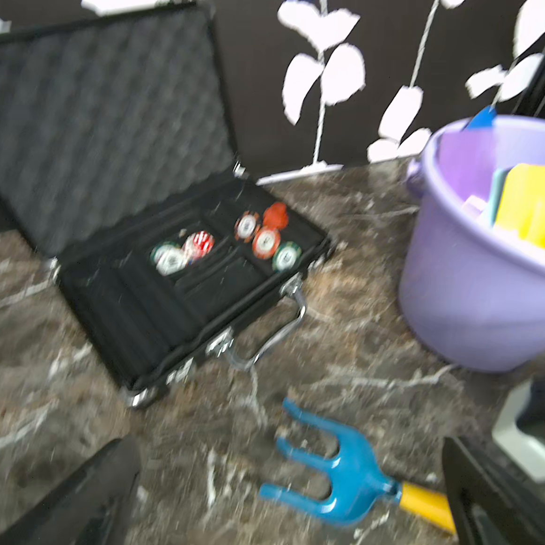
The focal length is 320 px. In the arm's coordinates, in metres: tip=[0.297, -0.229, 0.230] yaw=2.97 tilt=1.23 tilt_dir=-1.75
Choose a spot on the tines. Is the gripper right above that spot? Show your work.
Tines: pixel (284, 492)
Where the gripper would land: (277, 538)
Error right in the image ≈ 0.005 m
Error up in the image ≈ 0.028 m
Image right, in the arm's axes = (cos(yaw), sin(yaw)) = (cos(2.97), sin(2.97)) = (-0.985, 0.171)
Image up, in the arm's axes = (-sin(yaw), cos(yaw)) = (-0.171, -0.985)
Move = error right * image right + error up * image up = 0.005 * (-0.985, 0.171) + 0.028 * (-0.171, -0.985) = (-0.010, -0.027) m
Target = tip + move = (0.297, -0.229) + (-0.010, -0.027) = (0.287, -0.256) m
Distance to move = sqrt((-0.010)^2 + (-0.027)^2) = 0.029 m
Lined up (within 0.02 m)? 0.029 >= 0.02, so no
